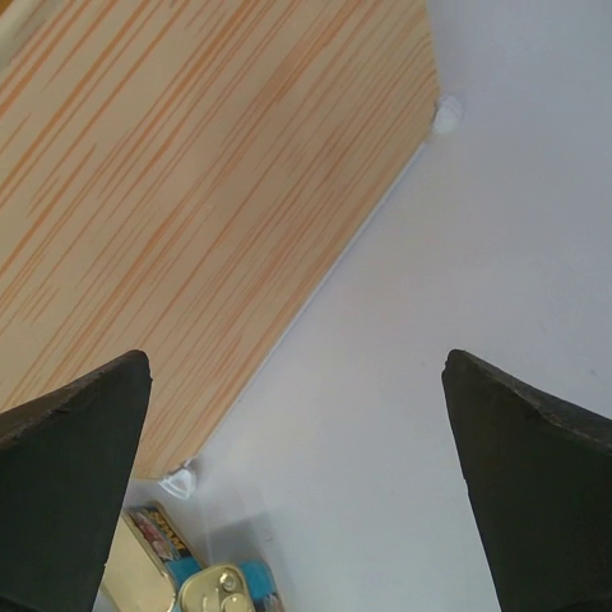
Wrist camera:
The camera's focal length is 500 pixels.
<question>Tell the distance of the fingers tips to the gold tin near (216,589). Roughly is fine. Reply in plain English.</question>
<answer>The gap from the gripper tips to the gold tin near (216,589) is around 0.27 meters.</answer>
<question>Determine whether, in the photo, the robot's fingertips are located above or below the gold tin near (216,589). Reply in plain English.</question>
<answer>In the photo, the robot's fingertips are above the gold tin near (216,589).</answer>
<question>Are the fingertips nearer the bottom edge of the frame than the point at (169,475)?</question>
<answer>No.</answer>
